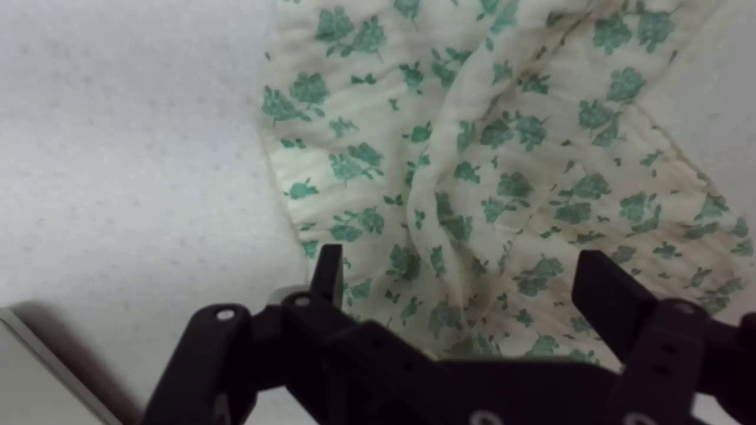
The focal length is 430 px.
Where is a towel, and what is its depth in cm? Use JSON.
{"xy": [476, 160], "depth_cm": 18.2}
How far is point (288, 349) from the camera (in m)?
0.114
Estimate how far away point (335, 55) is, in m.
0.168
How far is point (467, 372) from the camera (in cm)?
8.8
